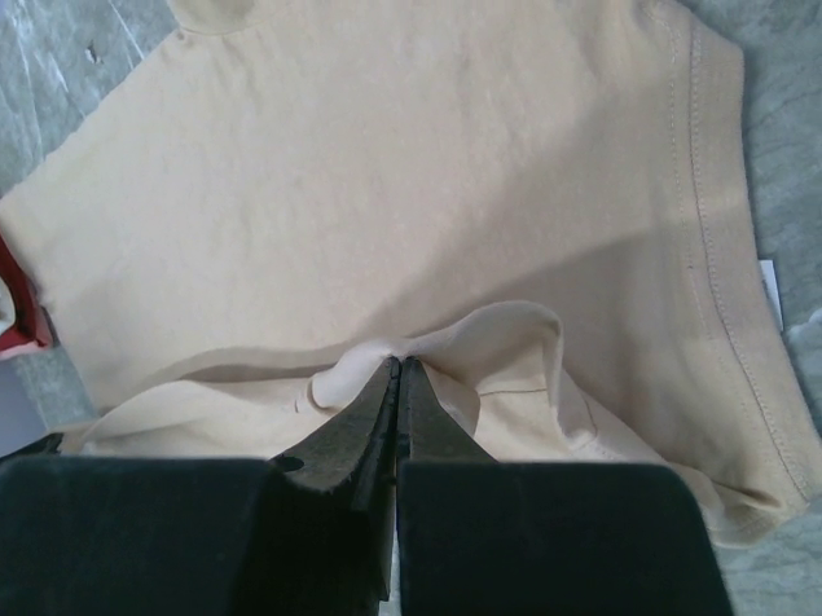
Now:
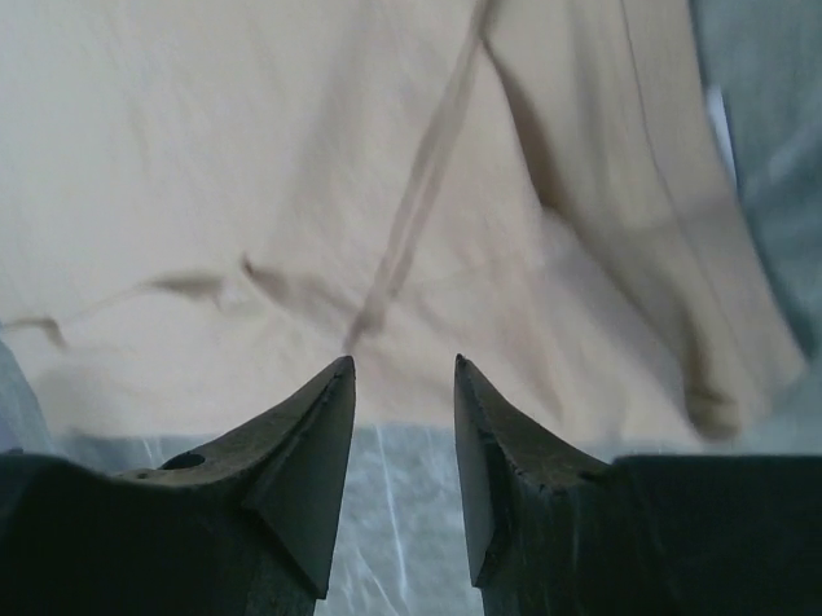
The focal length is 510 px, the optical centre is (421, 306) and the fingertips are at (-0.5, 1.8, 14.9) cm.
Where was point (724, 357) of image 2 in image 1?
[766, 464]
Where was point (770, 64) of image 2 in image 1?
[812, 242]
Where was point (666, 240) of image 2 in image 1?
[722, 365]
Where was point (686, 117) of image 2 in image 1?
[743, 272]
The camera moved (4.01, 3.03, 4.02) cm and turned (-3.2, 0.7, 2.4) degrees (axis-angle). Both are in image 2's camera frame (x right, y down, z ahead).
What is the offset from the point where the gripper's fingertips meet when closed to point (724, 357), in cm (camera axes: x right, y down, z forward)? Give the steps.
Match in image 1: (766, 464)
Lens distortion: small
Without the rotation = (766, 464) rotated by (3.2, -0.7, -2.4) degrees = (758, 418)
Disparity in y = 418 - 357 = 61 px
Pixels from centre = 418 - 306 = 112 px
Depth = (focal length · move down - pixels from centre · move ahead) / disparity = (510 · 3.03 - 112 · 4.02) / 61 = (1545.3 - 450.24) / 61 = 1095.06 / 61 = 18.0 cm
Right of the camera = (x - centre x) · depth / focal length = (724 - 421) · 18.0 / 510 = 10.7 cm
Down from the camera = (y - centre y) · depth / focal length = (357 - 306) · 18.0 / 510 = 1.8 cm
Offset = (right, down, depth) - fingertips = (10.7, 1.8, 18.0) - (-0.5, 1.8, 14.9) = (11.2, 0.0, 3.1) cm
Between the fingers? no
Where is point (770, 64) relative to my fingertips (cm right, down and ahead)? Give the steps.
Match in image 1: (812, 242)
Lens distortion: small
Without the rotation = (812, 242) rotated by (3.2, -0.7, -2.4) degrees = (802, 197)
Disparity in y = 197 - 64 = 133 px
Pixels from centre = 197 - 306 = -109 px
Depth = (focal length · move down - pixels from centre · move ahead) / disparity = (510 · 3.03 - (-109) · 4.02) / 133 = (1545.3 - (-438.18)) / 133 = 1983.48 / 133 = 14.9 cm
Right of the camera ≈ 10.3 cm
Down from the camera ≈ -7.2 cm
Offset = (right, down, depth) - fingertips = (10.3, -7.2, 14.9) - (-0.5, 1.8, 14.9) = (10.8, -9.0, 0.0) cm
Between the fingers? no
